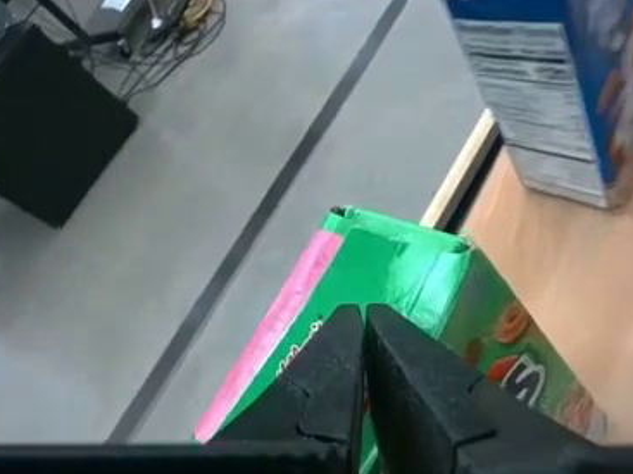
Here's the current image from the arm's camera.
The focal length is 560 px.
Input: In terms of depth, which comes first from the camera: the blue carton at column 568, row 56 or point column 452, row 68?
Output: blue carton at column 568, row 56
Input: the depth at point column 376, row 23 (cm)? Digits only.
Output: 193
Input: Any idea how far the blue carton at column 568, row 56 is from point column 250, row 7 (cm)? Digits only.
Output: 252
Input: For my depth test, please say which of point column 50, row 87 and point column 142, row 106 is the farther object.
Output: point column 142, row 106
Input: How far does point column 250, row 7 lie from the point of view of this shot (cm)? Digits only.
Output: 245
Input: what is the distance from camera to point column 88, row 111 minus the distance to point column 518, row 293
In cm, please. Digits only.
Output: 202
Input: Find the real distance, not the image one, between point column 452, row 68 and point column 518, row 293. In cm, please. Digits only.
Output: 153
